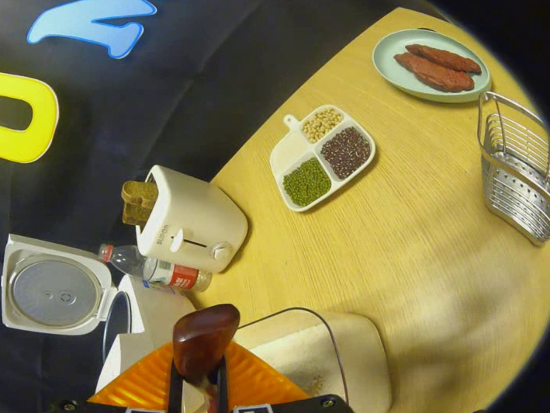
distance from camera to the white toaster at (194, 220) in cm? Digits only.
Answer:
33.7
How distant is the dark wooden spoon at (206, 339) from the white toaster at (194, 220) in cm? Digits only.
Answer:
27.4
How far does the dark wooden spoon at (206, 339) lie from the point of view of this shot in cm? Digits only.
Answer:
8.1
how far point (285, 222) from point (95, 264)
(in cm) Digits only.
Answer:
35.7
